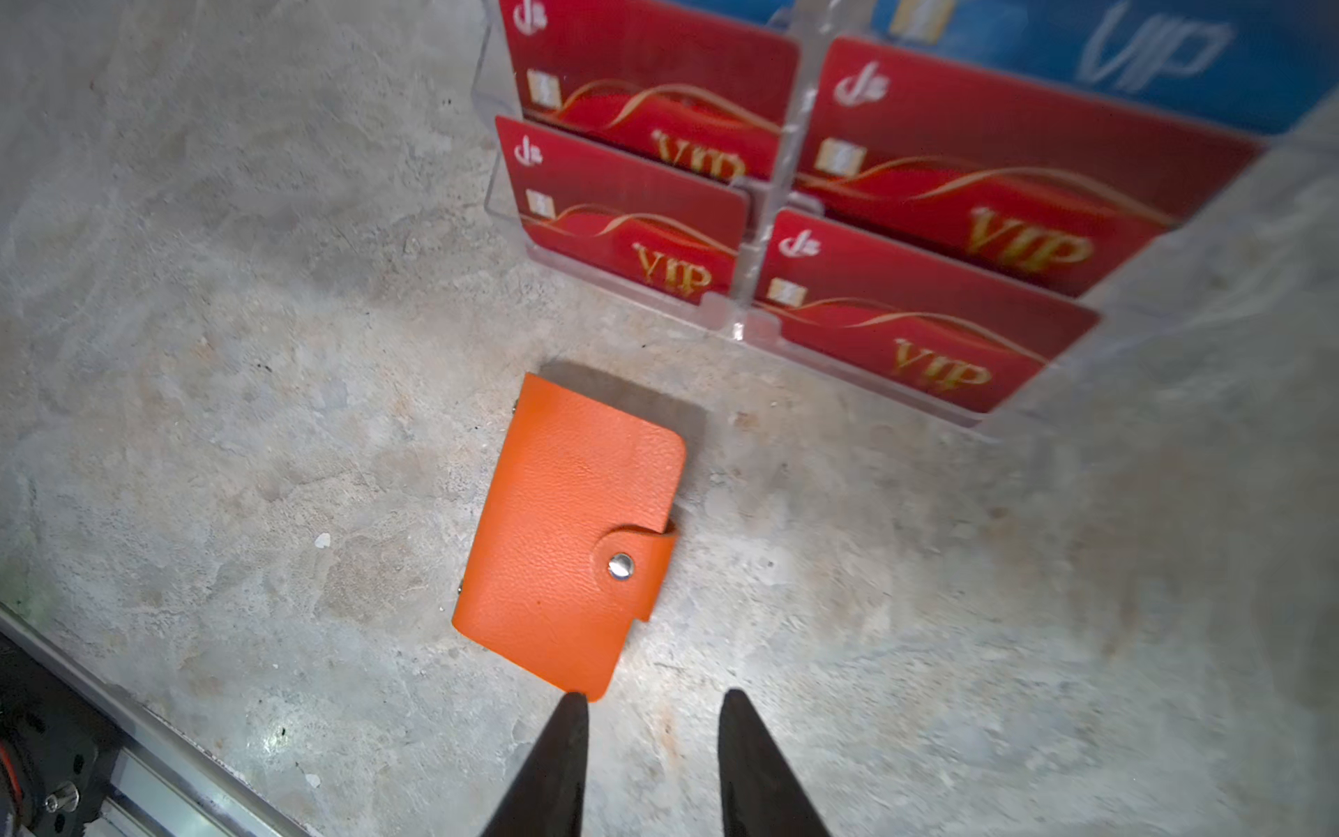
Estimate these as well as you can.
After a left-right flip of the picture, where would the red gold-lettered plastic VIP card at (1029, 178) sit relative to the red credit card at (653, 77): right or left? left
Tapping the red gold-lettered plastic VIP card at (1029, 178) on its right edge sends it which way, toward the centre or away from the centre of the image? toward the centre
